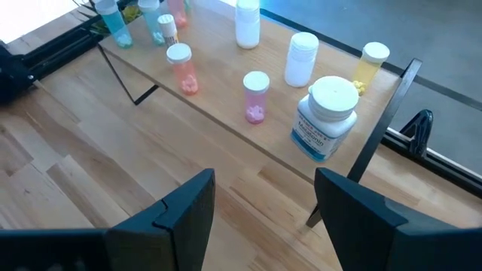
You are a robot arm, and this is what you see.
Comparing the plain white bottle at [246, 18] with the pink bottle at [257, 79], the object at greater depth is the plain white bottle.
In the real scene, the yellow bottle at [375, 53] and the pink bottle at [257, 79] are separated by 13.3 centimeters, point to point.
The pink bottle at [257, 79] is approximately 2.1 centimeters in width.
